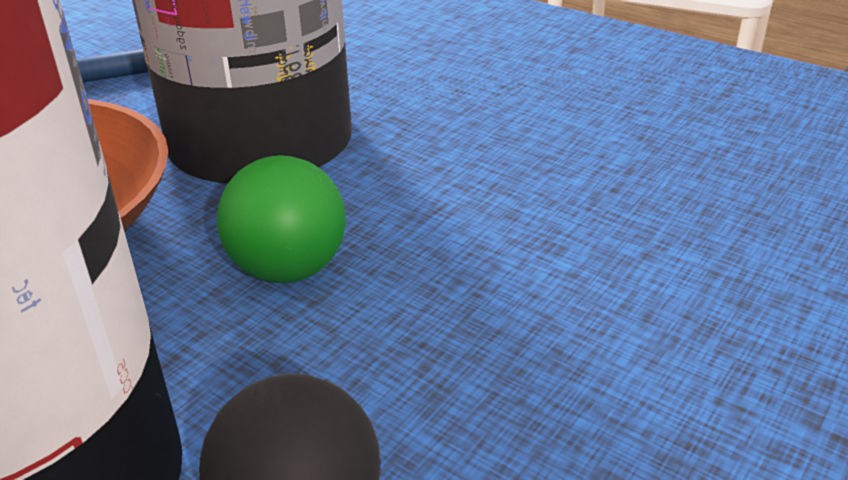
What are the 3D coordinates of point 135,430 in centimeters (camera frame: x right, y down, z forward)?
(-6.3, 4.1, 18.8)

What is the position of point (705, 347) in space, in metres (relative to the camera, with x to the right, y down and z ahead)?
(0.081, 0.031, 0.249)

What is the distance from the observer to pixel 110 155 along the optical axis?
0.32 m

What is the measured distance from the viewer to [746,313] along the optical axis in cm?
26.0

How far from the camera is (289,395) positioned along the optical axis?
0.598 feet

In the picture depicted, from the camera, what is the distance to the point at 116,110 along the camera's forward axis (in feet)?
1.05

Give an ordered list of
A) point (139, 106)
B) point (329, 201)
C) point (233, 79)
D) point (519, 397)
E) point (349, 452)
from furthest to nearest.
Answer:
1. point (139, 106)
2. point (233, 79)
3. point (329, 201)
4. point (519, 397)
5. point (349, 452)

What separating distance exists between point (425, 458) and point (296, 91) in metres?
0.15

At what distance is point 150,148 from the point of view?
1.002 ft

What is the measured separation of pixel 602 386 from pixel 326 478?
93 mm

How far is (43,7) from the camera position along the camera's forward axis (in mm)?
143

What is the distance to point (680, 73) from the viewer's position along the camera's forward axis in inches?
15.55

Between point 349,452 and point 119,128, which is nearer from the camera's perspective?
point 349,452

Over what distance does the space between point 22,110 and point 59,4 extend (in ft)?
0.08

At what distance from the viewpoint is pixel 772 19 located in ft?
8.88

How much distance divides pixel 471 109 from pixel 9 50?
0.827 ft

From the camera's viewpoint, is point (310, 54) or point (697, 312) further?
point (310, 54)

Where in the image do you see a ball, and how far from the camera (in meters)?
(281, 219), 0.251 meters
